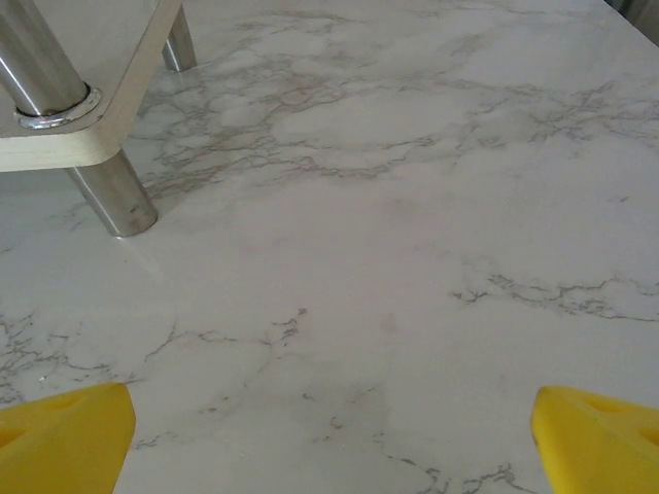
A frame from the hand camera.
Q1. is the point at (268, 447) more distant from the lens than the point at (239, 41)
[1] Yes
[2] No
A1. 2

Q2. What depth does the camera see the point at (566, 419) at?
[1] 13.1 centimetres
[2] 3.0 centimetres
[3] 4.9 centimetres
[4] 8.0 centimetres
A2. 4

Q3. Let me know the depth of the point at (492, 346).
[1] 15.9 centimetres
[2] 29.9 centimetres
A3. 1

